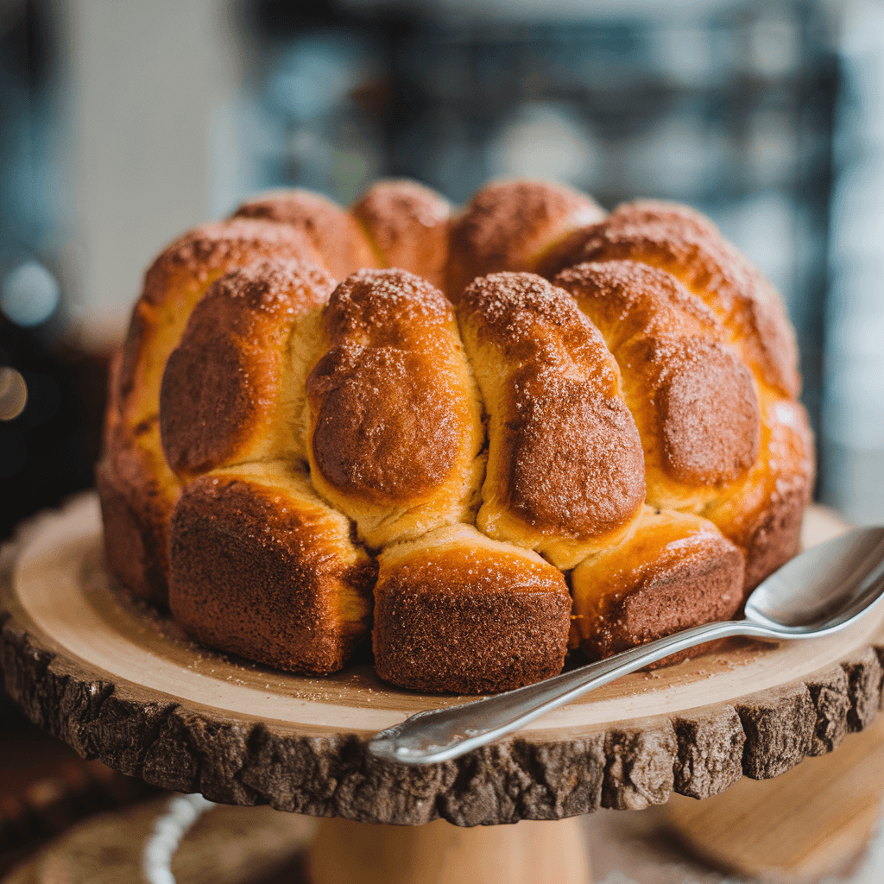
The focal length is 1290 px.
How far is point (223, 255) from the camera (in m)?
0.490
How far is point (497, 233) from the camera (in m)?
0.532
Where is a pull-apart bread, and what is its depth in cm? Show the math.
Pixel: (452, 430)
Edge pixels: (108, 445), (803, 419)
Span in pixels = √((803 - 108)² + (445 - 419)²) = 695 px
Real span ≈ 23.7 cm
Distance from the camera = focal length · real span / span in pixels = 1290 · 23.7 / 695 = 44.0 cm
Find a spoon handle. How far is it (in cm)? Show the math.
Pixel: (530, 701)
Edge pixels: (375, 754), (771, 630)
Span in pixels = √((771 - 375)² + (754 - 630)²) = 415 px
Real span ≈ 12.2 cm
Distance from the camera = focal length · real span / span in pixels = 1290 · 12.2 / 415 = 37.9 cm
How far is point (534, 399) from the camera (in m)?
0.413
